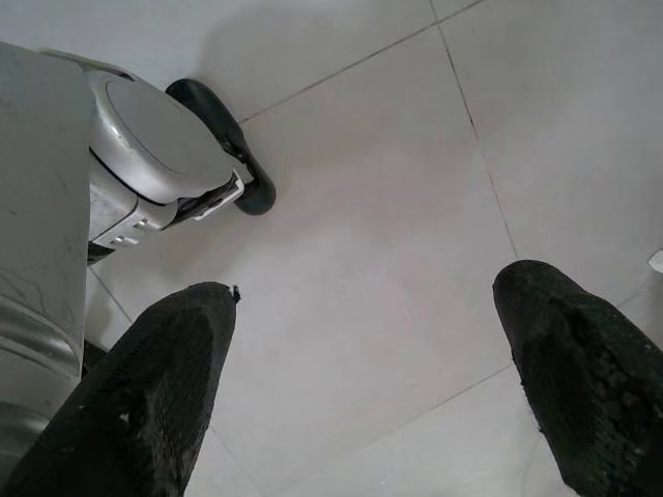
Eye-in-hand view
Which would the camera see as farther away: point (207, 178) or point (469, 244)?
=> Point (469, 244)
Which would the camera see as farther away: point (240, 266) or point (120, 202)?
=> Point (240, 266)
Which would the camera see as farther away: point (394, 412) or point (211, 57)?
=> Point (394, 412)
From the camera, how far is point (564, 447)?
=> 7.4 centimetres
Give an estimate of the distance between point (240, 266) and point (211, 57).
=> 30.5 centimetres
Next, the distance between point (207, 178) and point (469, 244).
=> 54.2 centimetres
